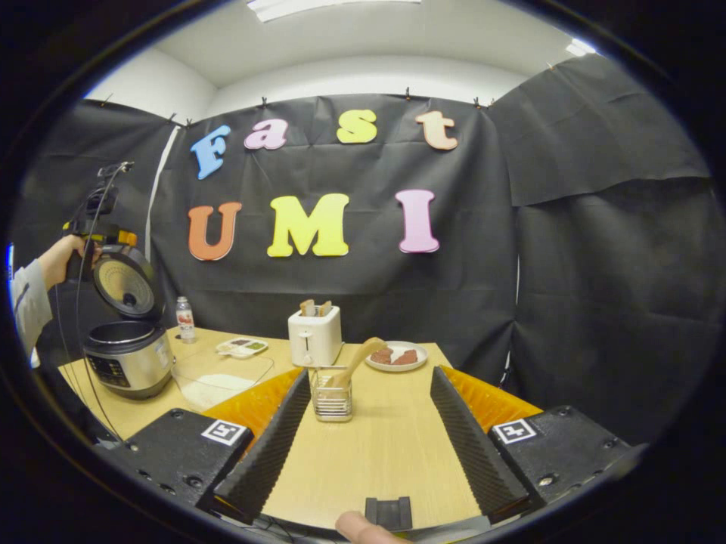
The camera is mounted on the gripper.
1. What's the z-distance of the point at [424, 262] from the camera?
0.978 m from the camera.
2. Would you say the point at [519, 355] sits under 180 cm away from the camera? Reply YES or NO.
YES
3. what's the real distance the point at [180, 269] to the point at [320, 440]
Estimated: 1.144 m.
